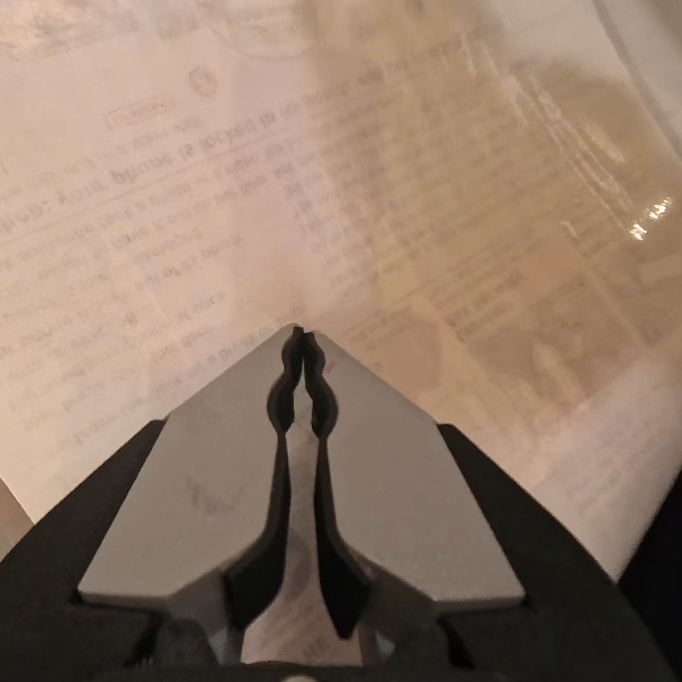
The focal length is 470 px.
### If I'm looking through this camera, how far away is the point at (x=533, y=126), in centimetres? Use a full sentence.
The point at (x=533, y=126) has a depth from the camera of 20.1 centimetres.

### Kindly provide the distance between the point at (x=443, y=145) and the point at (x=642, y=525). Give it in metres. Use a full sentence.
A straight line from the point at (x=443, y=145) to the point at (x=642, y=525) would be 0.170 metres long.

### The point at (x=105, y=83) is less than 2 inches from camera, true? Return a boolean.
False

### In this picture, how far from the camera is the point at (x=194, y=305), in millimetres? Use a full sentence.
In camera coordinates, the point at (x=194, y=305) has a depth of 139 millimetres.

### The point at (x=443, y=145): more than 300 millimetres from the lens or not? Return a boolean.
False

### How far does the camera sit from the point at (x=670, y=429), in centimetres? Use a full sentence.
The depth of the point at (x=670, y=429) is 20.7 centimetres.

